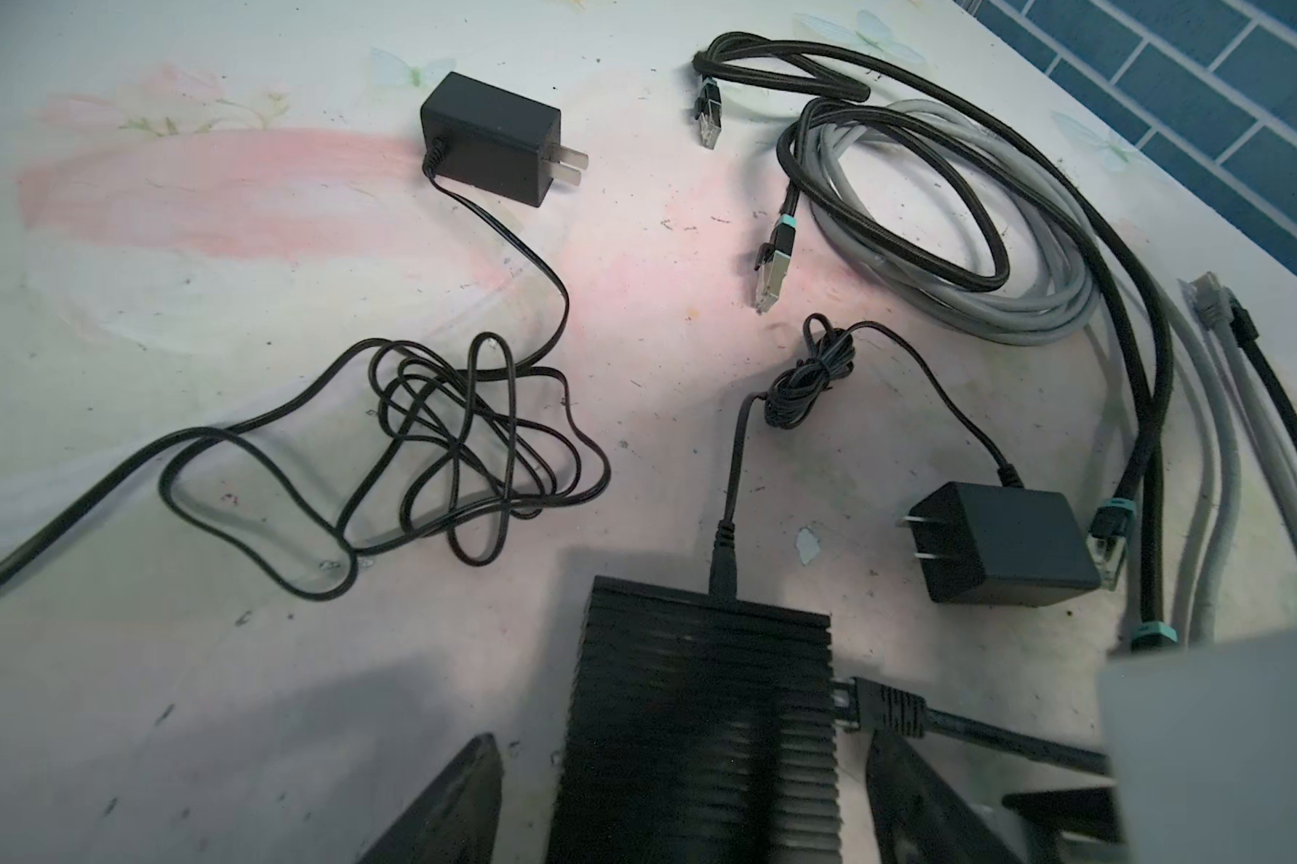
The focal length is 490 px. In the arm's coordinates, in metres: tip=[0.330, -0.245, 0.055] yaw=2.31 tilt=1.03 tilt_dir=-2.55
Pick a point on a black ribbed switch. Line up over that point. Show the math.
Black ribbed switch: at (696, 716)
Where the gripper would land: (657, 756)
Gap right in the image: about 0.010 m
Gap up in the image: about 0.008 m
Image right, in the arm's axes = (cos(yaw), sin(yaw)) = (cos(2.31), sin(2.31)) = (-0.674, 0.739)
Image up, in the arm's axes = (-sin(yaw), cos(yaw)) = (-0.739, -0.674)
Move = gap right * image right + gap up * image up = 0.010 * (-0.674, 0.739) + 0.008 * (-0.739, -0.674) = (-0.013, 0.002) m
New position = tip + move = (0.330, -0.245) + (-0.013, 0.002) = (0.317, -0.243) m
Length of the move = sqrt((-0.013)^2 + 0.002^2) = 0.013 m
Lined up to begin with (within 0.02 m)? 0.013 < 0.02, so yes
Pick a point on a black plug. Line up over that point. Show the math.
Black plug: at (882, 705)
Where the gripper would land: (657, 756)
Gap right in the image: about 0.066 m
Gap up in the image: about 0.012 m
Image right, in the arm's axes = (cos(yaw), sin(yaw)) = (cos(2.31), sin(2.31)) = (-0.674, 0.739)
Image up, in the arm's axes = (-sin(yaw), cos(yaw)) = (-0.739, -0.674)
Move = gap right * image right + gap up * image up = 0.066 * (-0.674, 0.739) + 0.012 * (-0.739, -0.674) = (-0.053, 0.041) m
New position = tip + move = (0.330, -0.245) + (-0.053, 0.041) = (0.277, -0.204) m
Length of the move = sqrt((-0.053)^2 + 0.041^2) = 0.067 m
Lined up to begin with (within 0.02 m)? 0.067 >= 0.02, so no
